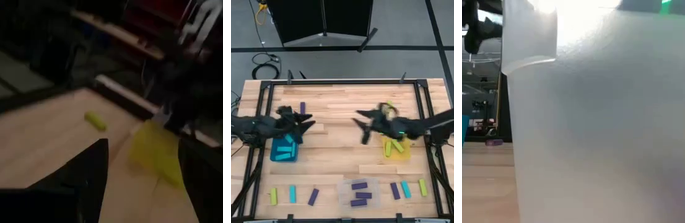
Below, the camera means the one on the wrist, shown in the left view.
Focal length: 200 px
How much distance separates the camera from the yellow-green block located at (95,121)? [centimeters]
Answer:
58.7 cm.
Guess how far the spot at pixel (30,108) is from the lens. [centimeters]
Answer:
54.9 cm.
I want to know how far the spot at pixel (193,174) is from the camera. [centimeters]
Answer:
8.4 cm.
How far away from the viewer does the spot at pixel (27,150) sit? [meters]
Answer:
0.424 m.
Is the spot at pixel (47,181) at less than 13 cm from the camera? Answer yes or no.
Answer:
Yes.
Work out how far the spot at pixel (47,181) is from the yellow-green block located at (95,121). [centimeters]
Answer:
52.3 cm.
